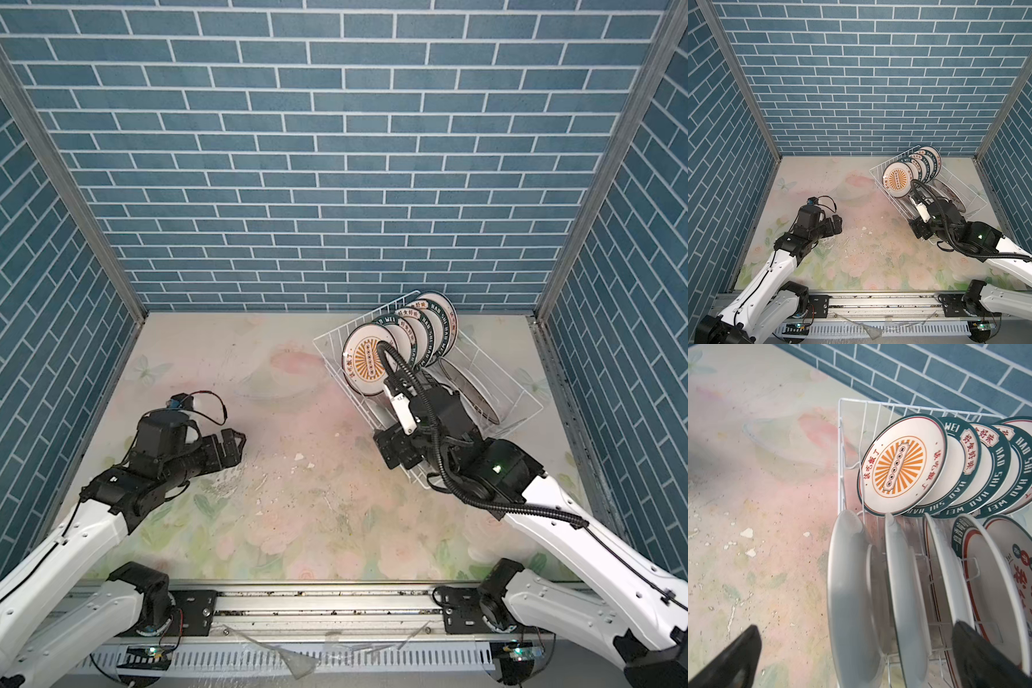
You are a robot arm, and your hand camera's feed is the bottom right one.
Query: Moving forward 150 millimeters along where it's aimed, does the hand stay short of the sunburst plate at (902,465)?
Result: Yes.
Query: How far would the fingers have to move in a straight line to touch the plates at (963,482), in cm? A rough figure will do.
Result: 29 centimeters, roughly.
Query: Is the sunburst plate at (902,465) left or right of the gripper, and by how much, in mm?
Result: 89 millimeters right to line up with the sunburst plate at (902,465).
